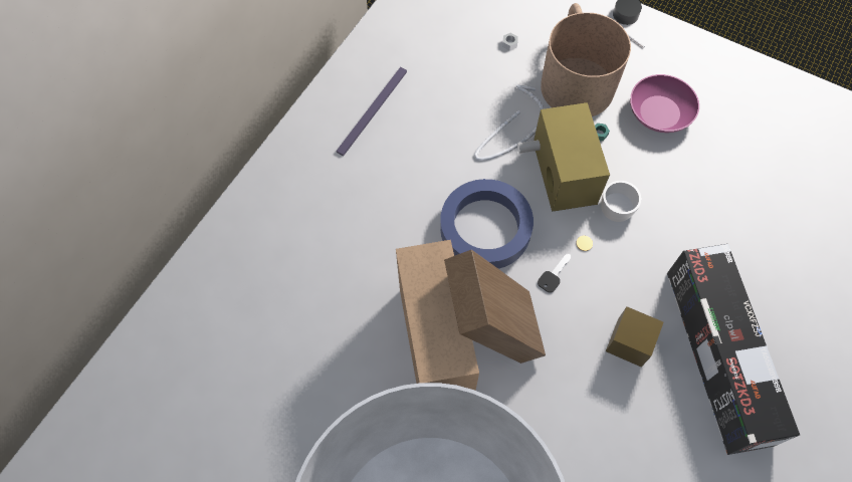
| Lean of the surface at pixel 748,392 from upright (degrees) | 90 degrees |
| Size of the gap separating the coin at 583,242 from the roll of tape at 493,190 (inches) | 2.1 inches |
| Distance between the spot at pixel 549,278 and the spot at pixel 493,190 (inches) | 4.8 inches |
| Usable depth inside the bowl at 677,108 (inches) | 0.8 inches |
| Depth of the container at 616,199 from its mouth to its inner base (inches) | 0.9 inches |
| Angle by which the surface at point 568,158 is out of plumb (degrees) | 90 degrees |
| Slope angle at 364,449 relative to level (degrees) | 76 degrees |
